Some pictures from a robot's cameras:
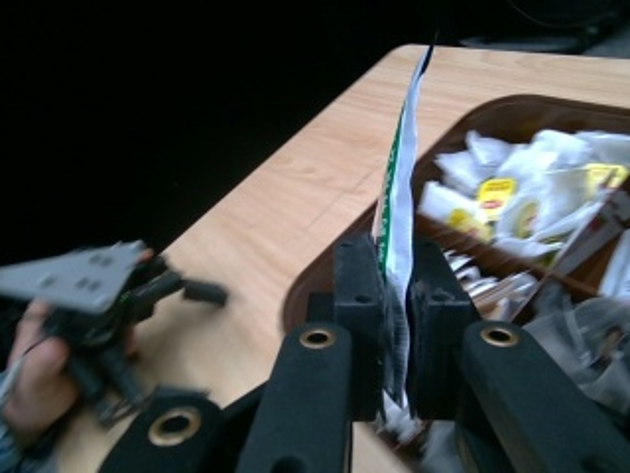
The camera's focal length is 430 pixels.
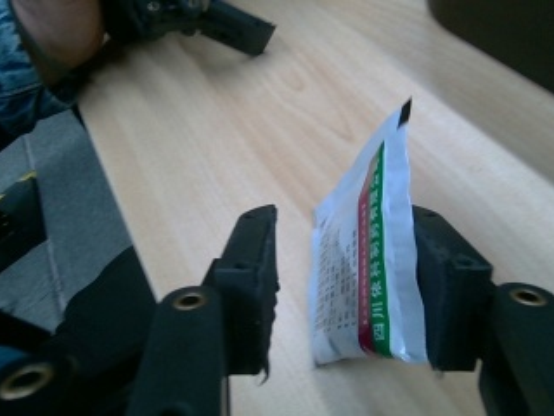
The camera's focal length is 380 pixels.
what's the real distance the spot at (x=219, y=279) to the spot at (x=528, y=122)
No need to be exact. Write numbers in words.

sixteen centimetres

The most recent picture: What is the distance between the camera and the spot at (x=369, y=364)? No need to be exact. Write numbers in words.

fourteen centimetres

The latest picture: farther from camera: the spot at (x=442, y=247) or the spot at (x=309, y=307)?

the spot at (x=309, y=307)

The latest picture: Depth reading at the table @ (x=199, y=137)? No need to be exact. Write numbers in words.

twenty-three centimetres

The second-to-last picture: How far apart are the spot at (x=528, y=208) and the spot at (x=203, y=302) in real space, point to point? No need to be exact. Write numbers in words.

thirty centimetres

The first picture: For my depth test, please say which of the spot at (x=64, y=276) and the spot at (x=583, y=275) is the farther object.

the spot at (x=64, y=276)

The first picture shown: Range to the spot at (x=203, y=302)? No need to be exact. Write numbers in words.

forty-one centimetres

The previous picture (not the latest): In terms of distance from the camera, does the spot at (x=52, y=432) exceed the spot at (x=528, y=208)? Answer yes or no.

yes

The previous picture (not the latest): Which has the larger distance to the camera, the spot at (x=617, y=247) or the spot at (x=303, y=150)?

the spot at (x=303, y=150)

